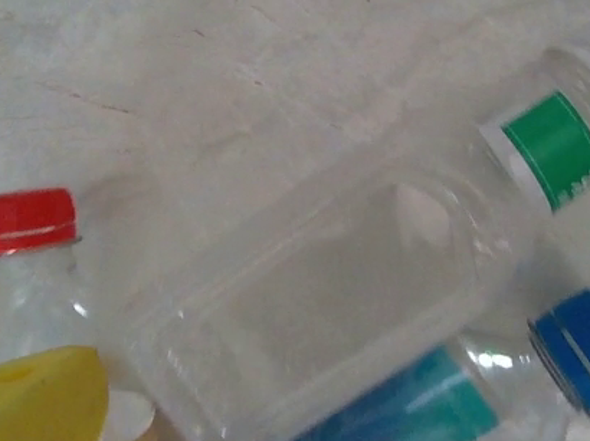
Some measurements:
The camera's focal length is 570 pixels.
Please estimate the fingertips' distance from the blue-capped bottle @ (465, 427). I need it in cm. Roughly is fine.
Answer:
13 centimeters
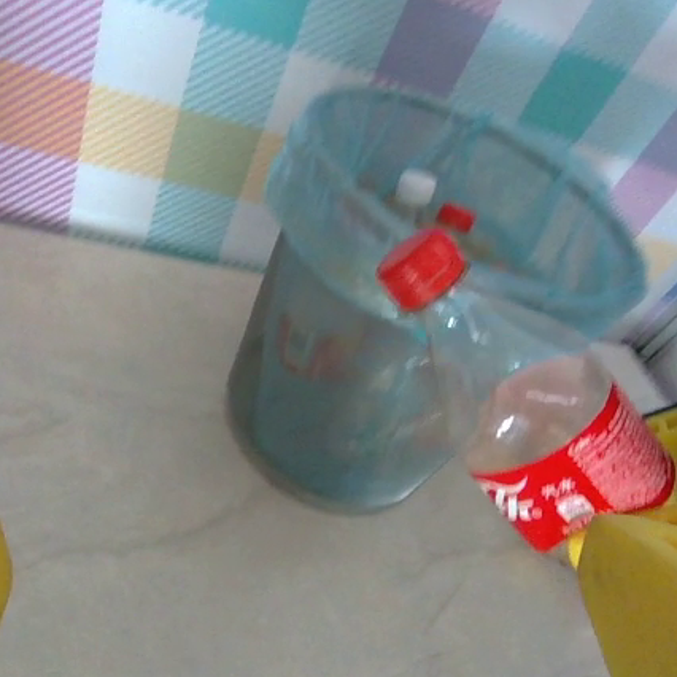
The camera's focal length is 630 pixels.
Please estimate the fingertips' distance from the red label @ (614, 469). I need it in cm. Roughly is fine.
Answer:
17 centimeters
